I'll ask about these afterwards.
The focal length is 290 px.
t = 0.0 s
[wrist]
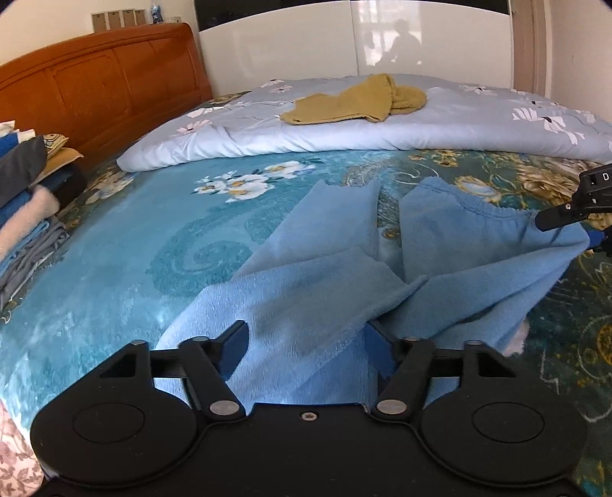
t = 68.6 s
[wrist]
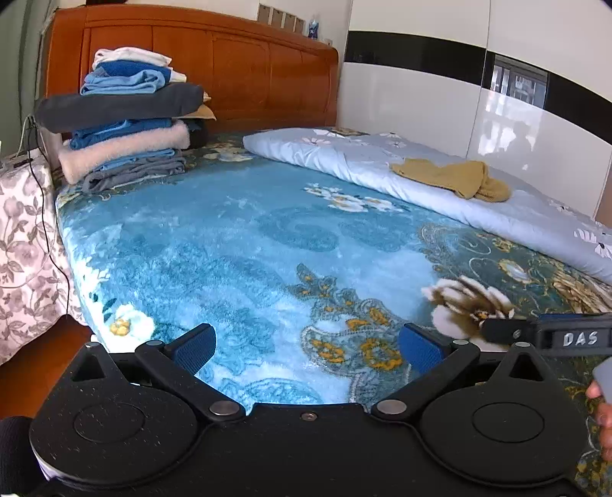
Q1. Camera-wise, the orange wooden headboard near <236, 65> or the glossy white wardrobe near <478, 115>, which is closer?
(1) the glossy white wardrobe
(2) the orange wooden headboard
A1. 2

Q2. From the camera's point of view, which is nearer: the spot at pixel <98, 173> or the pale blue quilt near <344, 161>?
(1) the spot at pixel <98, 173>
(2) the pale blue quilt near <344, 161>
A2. 1

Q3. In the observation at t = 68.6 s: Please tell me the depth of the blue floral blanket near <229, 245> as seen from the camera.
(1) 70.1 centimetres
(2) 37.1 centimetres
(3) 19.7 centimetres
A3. 2

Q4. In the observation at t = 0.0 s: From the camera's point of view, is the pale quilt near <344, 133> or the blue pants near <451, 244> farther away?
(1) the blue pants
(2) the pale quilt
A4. 2

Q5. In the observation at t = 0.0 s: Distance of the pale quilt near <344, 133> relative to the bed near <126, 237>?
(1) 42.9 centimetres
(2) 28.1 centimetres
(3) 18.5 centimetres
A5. 1

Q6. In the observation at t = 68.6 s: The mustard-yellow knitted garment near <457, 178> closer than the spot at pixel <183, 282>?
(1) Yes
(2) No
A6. 2

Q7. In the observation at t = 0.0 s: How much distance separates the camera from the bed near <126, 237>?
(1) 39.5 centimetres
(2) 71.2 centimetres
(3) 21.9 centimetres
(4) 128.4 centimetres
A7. 1

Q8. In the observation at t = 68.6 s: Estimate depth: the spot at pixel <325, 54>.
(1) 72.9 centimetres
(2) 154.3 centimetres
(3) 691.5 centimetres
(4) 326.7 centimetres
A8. 2

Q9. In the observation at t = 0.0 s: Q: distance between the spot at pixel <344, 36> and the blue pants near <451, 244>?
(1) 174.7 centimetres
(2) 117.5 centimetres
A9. 1

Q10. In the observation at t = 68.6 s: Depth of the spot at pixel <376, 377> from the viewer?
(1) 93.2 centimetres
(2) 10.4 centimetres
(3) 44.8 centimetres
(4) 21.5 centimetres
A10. 4

